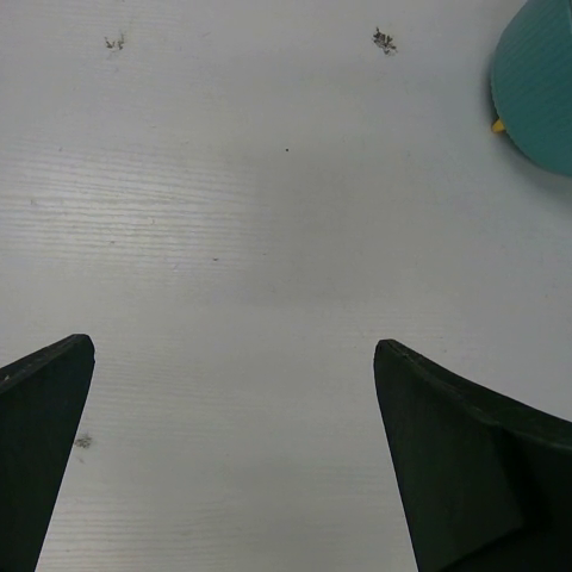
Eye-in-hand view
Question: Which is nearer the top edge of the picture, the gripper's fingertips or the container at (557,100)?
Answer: The container at (557,100) is closer to the top edge than the gripper's fingertips.

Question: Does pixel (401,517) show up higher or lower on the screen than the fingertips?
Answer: In the photo, pixel (401,517) appears lower than the fingertips.

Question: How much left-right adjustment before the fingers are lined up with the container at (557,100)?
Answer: Best guess: 19.6 cm to the right.

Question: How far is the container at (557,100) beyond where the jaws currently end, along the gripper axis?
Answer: That'd be 19.3 cm.

